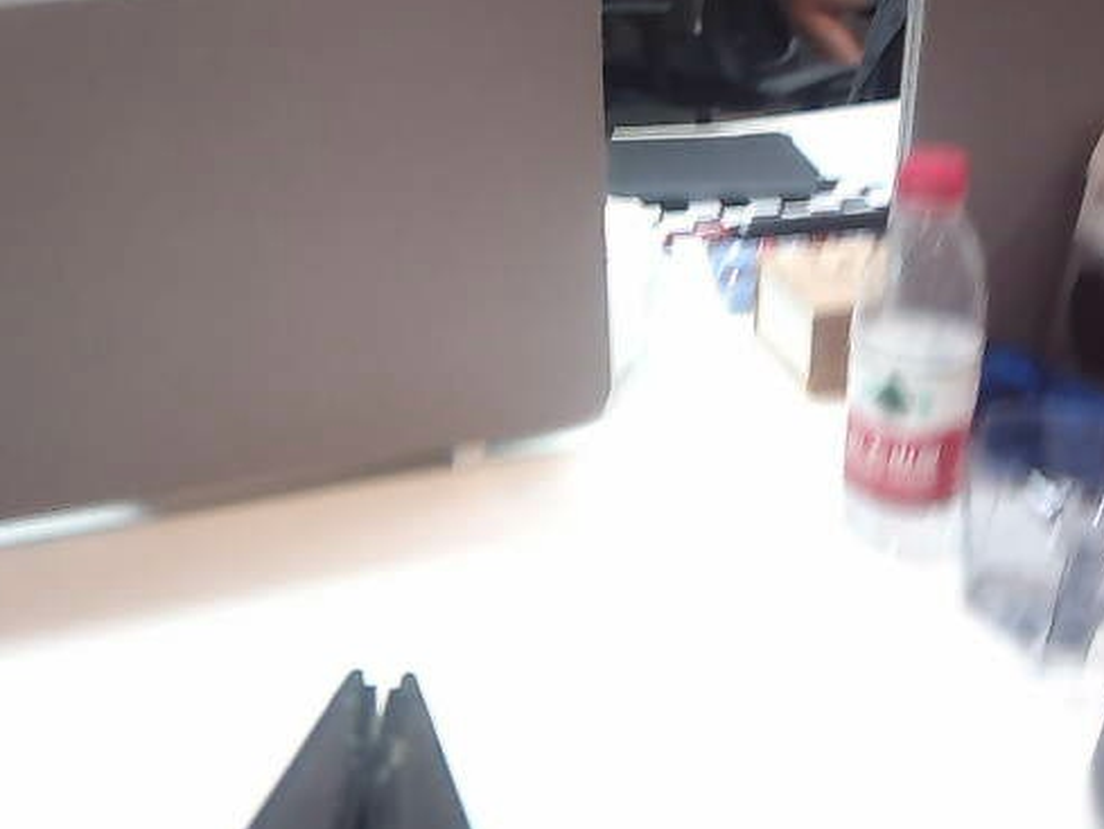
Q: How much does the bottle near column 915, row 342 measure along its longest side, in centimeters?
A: About 23.4 cm
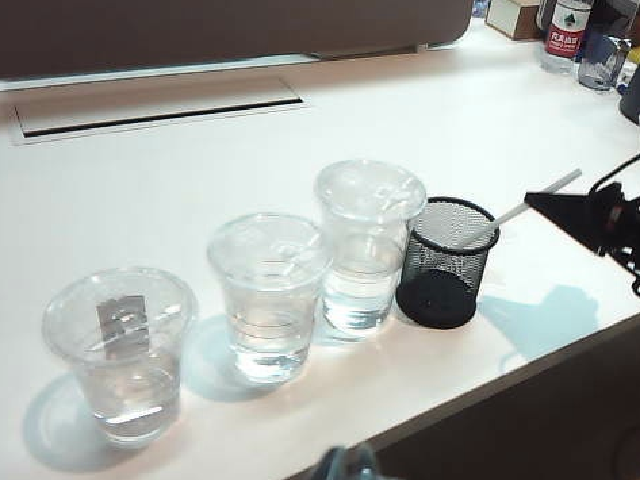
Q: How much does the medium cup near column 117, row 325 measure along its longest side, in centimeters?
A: About 12.0 cm
